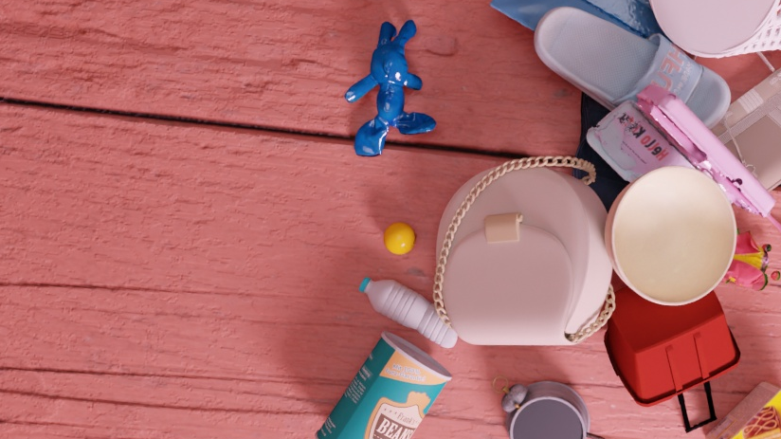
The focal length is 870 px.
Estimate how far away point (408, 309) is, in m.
1.050
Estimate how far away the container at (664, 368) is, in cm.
104.9
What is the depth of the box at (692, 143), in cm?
99.5
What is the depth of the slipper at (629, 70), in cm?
101.2
